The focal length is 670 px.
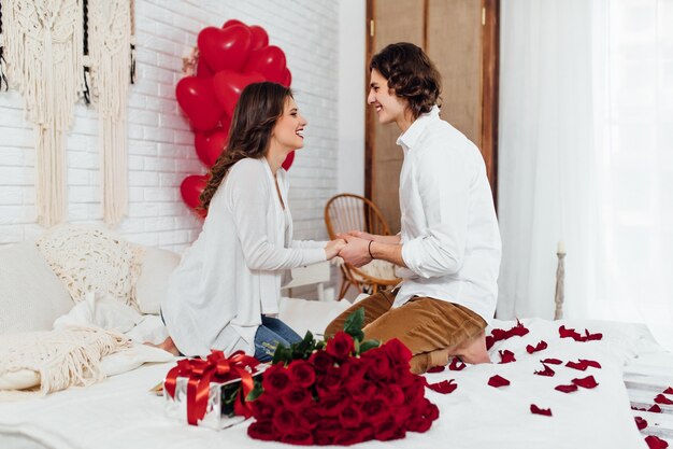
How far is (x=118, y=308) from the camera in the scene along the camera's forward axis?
237 cm

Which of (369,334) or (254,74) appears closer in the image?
(369,334)

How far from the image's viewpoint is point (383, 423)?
132cm

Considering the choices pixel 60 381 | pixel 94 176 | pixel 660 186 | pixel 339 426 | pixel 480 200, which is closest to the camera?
pixel 339 426

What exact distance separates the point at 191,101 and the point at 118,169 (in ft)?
1.54

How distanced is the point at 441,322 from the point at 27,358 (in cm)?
114

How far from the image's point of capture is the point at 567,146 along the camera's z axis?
4.20 metres

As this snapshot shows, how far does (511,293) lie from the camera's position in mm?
4398

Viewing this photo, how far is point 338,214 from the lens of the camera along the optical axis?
4.86 meters

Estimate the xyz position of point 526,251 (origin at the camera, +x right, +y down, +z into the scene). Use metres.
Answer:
(1.24, 0.18, 4.36)

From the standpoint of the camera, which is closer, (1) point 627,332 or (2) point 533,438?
(2) point 533,438

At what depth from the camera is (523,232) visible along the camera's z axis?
14.3ft

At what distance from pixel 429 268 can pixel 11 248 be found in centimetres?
142

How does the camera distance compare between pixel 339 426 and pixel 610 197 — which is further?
pixel 610 197

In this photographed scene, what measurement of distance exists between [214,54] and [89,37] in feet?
1.83

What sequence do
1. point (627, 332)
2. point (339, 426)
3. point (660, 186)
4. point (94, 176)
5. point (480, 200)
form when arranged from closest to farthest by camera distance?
point (339, 426), point (480, 200), point (627, 332), point (94, 176), point (660, 186)

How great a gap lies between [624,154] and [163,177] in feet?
8.94

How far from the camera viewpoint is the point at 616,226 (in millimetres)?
4109

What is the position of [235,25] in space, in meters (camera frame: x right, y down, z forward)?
(-0.47, -0.92, 3.10)

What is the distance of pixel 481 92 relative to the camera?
14.1 feet

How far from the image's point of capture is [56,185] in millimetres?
2656

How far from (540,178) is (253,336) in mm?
2735

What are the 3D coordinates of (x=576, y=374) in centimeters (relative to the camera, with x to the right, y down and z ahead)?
(67, 41, 185)
